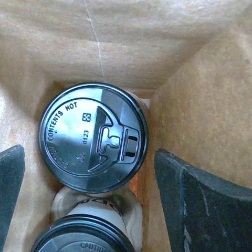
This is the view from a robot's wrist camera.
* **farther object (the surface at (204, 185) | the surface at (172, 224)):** the surface at (172, 224)
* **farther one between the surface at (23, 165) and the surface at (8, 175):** the surface at (23, 165)
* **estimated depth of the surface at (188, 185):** 9.5 cm
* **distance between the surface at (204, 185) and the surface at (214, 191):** 0.6 cm
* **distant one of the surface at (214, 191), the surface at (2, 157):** the surface at (2, 157)
